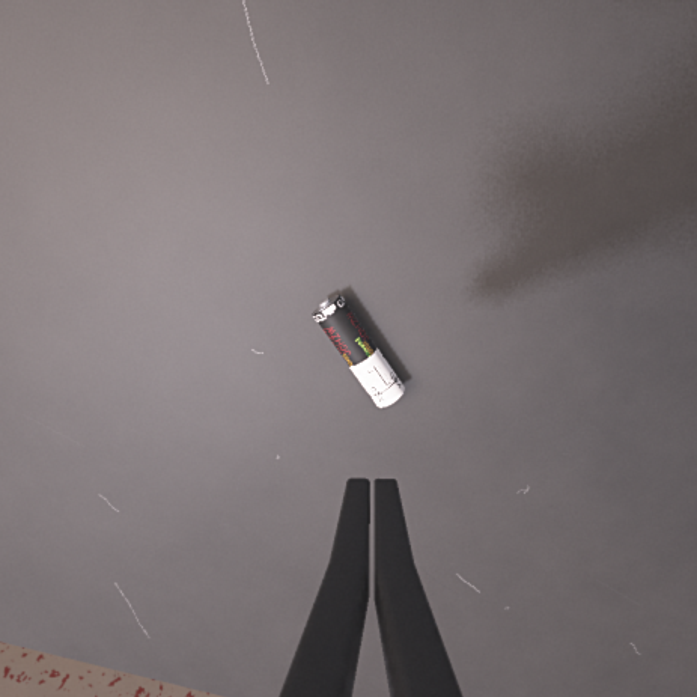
In the photo, the point at 161,324 is found to the left of the gripper.
The TCP, moving up or down in the tool frame to center on the battery, needs to go 0.2 inches up.
The left/right displacement of the battery relative to the tool tip is 0.2 inches to the left.
Measured along the approach axis, the fingertips are short of the battery by 3.5 inches.
